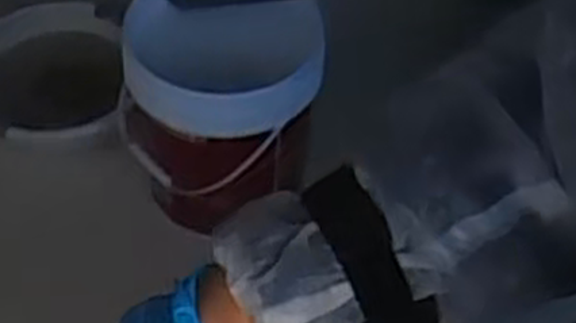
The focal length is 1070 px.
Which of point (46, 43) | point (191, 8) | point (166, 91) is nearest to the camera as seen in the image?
point (166, 91)

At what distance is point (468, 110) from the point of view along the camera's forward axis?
440 mm

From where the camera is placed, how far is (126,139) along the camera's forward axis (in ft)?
6.106

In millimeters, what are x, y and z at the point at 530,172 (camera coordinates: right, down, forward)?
(95, 4, 420)

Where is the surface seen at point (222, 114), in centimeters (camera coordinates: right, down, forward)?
(-9.9, -7.2, 162.3)

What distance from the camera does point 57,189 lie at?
1.849 metres

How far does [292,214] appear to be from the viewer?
1.442 ft

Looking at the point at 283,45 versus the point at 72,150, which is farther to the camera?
the point at 72,150

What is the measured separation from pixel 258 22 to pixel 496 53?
1.300 m

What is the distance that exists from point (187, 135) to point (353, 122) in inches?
10.73

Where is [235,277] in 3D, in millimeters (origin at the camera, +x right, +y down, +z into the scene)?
(-20, 45, 422)

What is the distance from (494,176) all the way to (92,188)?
149.6 centimetres

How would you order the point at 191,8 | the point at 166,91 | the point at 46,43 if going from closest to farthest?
the point at 166,91, the point at 191,8, the point at 46,43

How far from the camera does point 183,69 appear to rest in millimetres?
1606

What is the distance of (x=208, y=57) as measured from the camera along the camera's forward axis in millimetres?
1645

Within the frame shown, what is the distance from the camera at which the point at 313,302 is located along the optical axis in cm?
41.6

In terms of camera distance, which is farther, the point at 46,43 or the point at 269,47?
the point at 46,43

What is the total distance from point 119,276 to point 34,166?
0.240 meters

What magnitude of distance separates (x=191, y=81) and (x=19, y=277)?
498mm

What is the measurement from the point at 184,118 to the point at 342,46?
27.0 centimetres

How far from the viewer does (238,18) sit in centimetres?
175.7

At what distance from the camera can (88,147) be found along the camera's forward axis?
1.885 meters

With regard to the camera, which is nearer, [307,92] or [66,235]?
[307,92]
